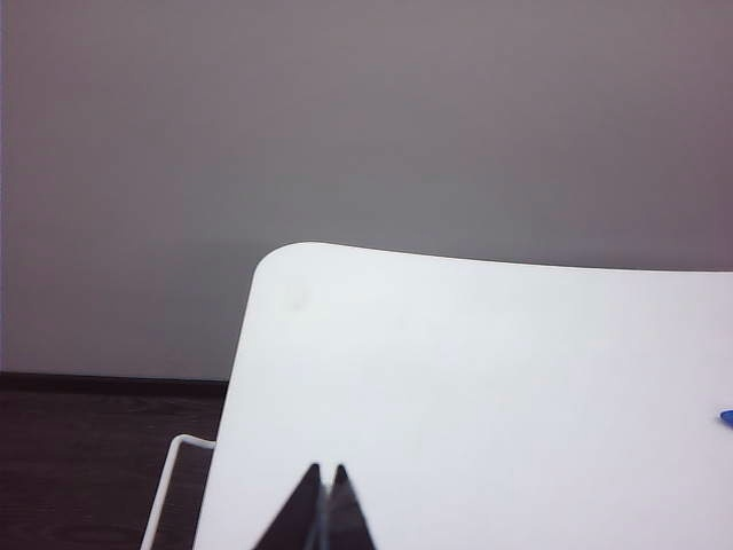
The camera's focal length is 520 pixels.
(1) Is the spot at pixel (228, 131) nearer to the camera than the spot at pixel (577, 417), or the other way round? Answer in a sentence.
Solution: That's the spot at pixel (577, 417).
(2) I want to know how far the spot at pixel (124, 360) is from the camera. I need it in meters. No need to be exact. Tell me briefly.
Solution: 0.98 m.
(3) Camera distance of the spot at pixel (159, 181), in meters? No need to be exact. Tell me briefly.
Solution: Roughly 0.73 m.
(4) Between the spot at pixel (250, 157) and the spot at pixel (180, 492), which is further from where the shot was taken? Answer in a sentence.
Solution: The spot at pixel (180, 492) sits farther back.
(5) The spot at pixel (376, 83) is how far from the camera, in meters? No need to be exact. Tell me briefly.
Solution: 0.63 m or so.
